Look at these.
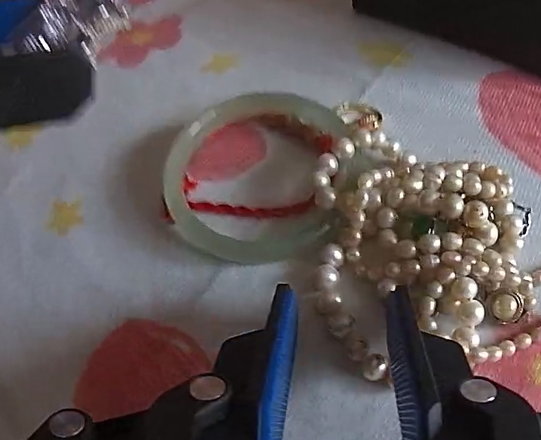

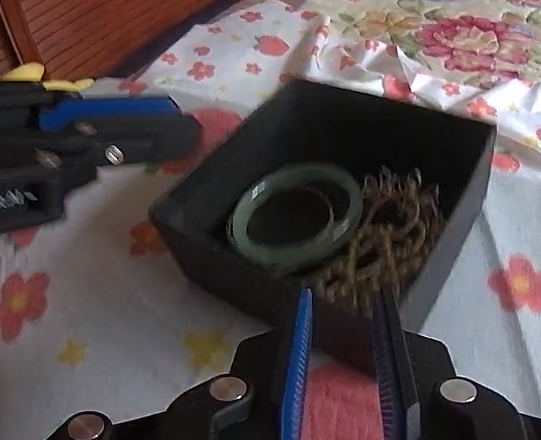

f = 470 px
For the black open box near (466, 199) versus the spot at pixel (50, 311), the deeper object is the spot at pixel (50, 311).
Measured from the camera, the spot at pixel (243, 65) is 35.1 in away.
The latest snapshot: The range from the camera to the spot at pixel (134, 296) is 10.2 in.
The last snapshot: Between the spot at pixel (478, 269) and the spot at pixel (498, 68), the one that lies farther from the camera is the spot at pixel (498, 68).
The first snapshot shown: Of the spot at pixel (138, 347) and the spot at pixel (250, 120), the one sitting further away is the spot at pixel (250, 120).
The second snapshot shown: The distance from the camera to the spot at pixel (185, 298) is 9.8 in.
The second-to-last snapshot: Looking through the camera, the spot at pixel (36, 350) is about 5.6 in away.
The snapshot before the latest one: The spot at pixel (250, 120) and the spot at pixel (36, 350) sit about 4.9 in from each other.
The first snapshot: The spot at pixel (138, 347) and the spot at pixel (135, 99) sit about 5.0 in from each other.
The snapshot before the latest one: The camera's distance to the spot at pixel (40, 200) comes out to 7.3 in.
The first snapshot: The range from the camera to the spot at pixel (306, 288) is 5.6 in.
